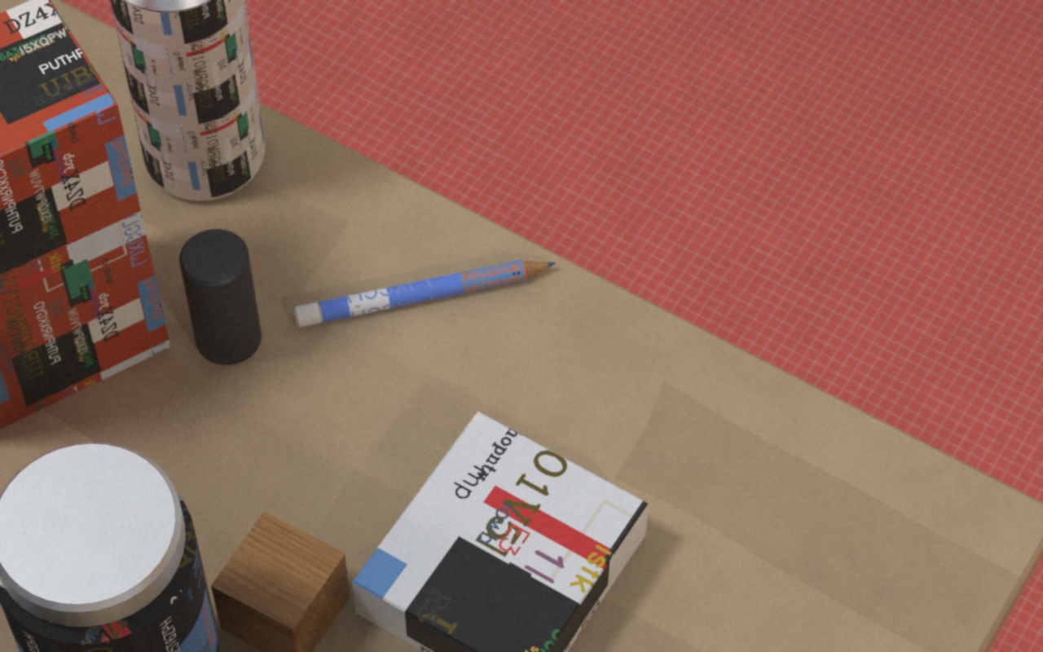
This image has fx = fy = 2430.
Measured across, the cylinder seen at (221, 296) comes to 3 cm.
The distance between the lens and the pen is 102 cm.
